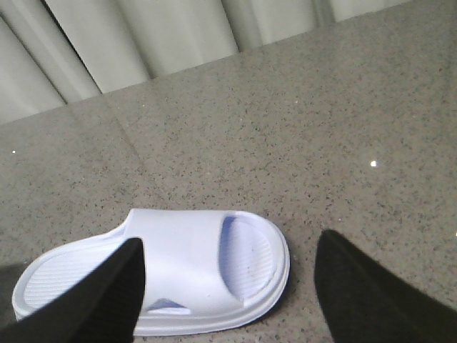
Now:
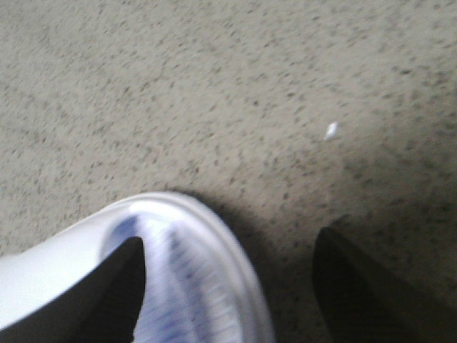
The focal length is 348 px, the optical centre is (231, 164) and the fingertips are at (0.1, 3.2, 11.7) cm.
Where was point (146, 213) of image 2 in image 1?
[242, 217]
